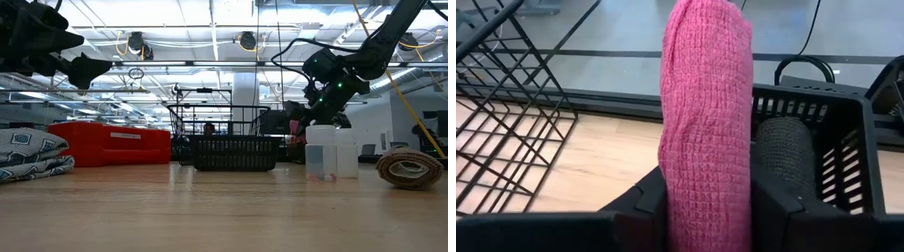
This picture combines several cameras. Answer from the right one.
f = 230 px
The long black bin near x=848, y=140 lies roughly 0.102 m from the fingertips.
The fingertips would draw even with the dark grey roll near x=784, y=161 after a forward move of 0.028 m.
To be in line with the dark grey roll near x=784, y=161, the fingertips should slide 0.052 m right.
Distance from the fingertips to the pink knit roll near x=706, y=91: 0.046 m.
